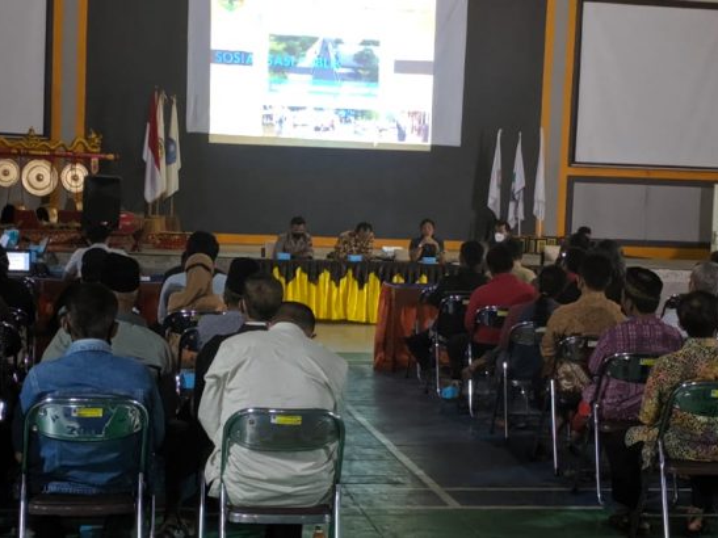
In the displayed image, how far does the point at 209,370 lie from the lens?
12.7ft

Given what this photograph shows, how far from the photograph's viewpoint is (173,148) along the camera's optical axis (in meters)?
15.7

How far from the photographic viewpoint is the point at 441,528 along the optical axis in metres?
5.21

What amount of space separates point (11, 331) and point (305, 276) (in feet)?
23.8

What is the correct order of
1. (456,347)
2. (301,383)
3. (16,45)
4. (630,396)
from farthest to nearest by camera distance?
(16,45) → (456,347) → (630,396) → (301,383)

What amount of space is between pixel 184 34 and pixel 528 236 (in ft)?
17.1

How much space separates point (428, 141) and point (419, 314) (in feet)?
23.9

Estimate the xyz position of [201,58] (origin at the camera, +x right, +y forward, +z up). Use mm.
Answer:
(-2037, 15919, 2724)

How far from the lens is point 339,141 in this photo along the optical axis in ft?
53.7

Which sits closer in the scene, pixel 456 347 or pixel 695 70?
pixel 456 347

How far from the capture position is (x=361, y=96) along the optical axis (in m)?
16.1

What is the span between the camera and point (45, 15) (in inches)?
621

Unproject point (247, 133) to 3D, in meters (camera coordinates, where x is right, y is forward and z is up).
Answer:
(-1.46, 16.09, 1.78)

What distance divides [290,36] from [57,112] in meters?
3.16

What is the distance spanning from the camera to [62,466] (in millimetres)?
3762

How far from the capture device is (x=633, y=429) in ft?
16.0

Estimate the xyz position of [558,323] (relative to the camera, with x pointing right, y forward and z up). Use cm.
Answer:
(99, 609, -27)

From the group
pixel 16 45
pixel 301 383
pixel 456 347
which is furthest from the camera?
pixel 16 45

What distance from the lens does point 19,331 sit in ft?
20.2

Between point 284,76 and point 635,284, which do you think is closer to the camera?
point 635,284

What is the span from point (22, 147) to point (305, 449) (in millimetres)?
11286

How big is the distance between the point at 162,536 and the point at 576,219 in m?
13.4
